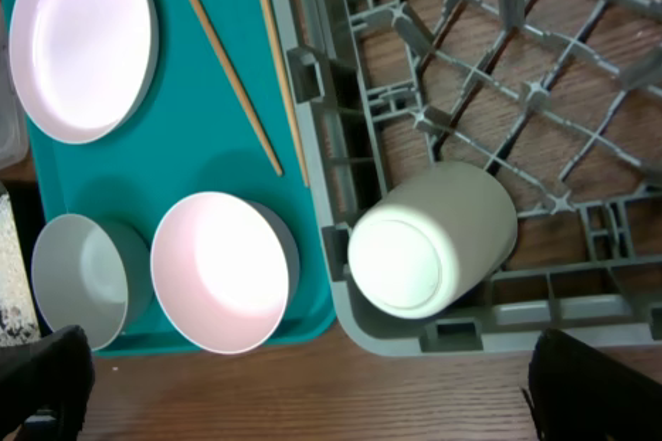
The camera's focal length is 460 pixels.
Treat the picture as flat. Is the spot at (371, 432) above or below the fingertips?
Below
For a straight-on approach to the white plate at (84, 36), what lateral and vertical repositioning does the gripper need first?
21.6 centimetres left, then 1.9 centimetres up
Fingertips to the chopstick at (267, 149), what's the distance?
27.3 centimetres
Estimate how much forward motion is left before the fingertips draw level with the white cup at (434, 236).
10.3 centimetres
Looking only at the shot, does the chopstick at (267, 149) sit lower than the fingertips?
No
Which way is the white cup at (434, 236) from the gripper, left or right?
Right
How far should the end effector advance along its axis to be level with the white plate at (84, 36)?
37.9 centimetres
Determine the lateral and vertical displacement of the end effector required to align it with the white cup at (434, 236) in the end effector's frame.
5.4 centimetres right, then 3.4 centimetres down
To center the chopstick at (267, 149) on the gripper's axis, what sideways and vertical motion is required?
3.5 centimetres left, then 5.4 centimetres down
